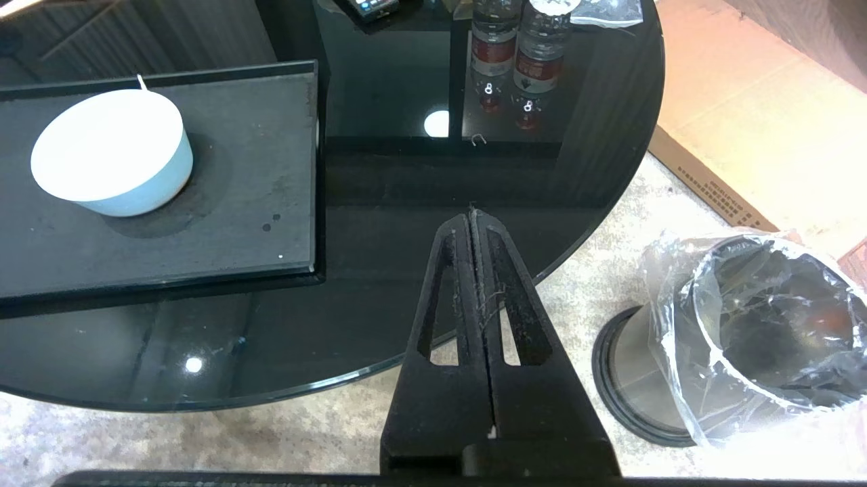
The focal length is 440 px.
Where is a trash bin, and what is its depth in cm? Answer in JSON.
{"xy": [748, 316], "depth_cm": 61.1}
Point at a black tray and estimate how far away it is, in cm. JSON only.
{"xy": [230, 232], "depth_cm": 37.7}
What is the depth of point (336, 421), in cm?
71.7
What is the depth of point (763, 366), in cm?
56.7
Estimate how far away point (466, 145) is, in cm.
43.0
